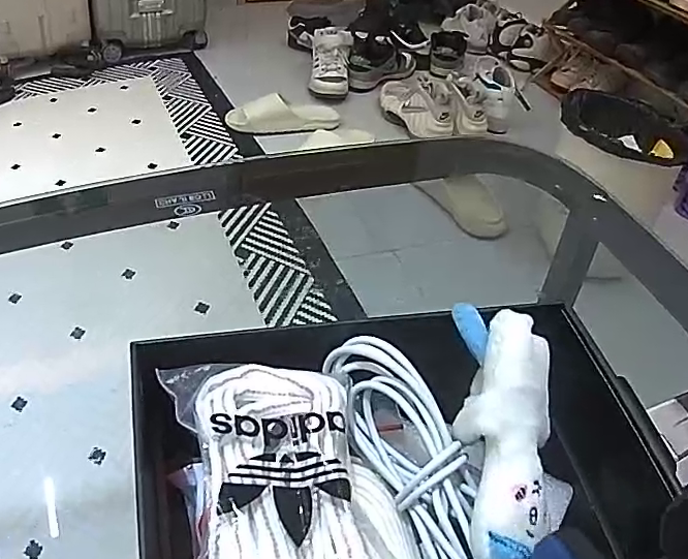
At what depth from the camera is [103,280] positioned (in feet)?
3.232

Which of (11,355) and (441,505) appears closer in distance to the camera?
(441,505)

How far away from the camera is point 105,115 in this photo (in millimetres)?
1454

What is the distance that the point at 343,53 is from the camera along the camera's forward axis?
1.630 meters

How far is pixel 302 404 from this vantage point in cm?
20.4

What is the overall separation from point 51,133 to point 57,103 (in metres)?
0.178

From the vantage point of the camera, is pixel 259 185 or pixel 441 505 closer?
pixel 441 505

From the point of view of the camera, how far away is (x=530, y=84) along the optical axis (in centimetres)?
188.3

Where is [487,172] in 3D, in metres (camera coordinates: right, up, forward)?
(0.127, 0.096, 0.547)

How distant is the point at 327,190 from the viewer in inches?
19.38

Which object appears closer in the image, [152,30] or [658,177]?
[658,177]

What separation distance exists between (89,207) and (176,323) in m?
0.525

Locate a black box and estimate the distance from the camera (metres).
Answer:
[617,389], 0.218 metres

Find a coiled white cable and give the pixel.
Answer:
[398, 421]

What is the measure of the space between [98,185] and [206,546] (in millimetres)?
326

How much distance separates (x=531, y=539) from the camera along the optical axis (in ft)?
0.618

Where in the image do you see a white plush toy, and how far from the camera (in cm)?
[510,447], 19.9 cm

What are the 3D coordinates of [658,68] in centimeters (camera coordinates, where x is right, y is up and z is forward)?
(82.9, 56.3, 145.4)

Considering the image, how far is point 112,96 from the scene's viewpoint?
5.048 ft

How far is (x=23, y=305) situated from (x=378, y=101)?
1037mm
